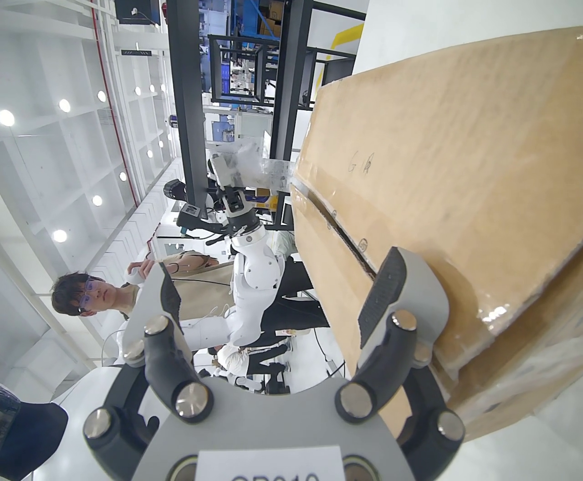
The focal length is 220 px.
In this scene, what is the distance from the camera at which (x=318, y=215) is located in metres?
0.245

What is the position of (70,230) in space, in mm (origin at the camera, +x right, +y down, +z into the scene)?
(-3729, -192, 3667)

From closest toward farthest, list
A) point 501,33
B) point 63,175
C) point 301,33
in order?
1. point 501,33
2. point 301,33
3. point 63,175

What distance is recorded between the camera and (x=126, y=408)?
66 mm

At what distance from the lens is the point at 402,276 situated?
85 mm

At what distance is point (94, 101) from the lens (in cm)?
391.7

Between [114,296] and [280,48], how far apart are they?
1332 millimetres

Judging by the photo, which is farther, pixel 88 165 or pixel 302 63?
pixel 88 165

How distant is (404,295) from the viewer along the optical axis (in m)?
0.079

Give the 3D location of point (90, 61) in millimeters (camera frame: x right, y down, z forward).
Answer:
(-3603, -3352, 3660)

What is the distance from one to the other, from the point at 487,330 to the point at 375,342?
0.144 feet

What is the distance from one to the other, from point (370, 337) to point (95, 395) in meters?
0.539

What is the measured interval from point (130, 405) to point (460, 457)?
386 mm

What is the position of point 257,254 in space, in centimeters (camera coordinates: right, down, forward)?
(-5.8, 2.9, 44.6)

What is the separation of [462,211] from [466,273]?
26 millimetres

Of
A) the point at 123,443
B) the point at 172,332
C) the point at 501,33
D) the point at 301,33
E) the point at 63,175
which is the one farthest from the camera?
the point at 63,175

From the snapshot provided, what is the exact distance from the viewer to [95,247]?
166.00 inches

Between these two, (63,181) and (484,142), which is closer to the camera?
(484,142)

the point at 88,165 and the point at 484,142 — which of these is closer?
the point at 484,142

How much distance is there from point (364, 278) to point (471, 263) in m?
0.079

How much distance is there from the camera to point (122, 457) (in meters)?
0.054

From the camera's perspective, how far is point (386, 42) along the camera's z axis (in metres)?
0.380

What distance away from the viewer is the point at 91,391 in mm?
386
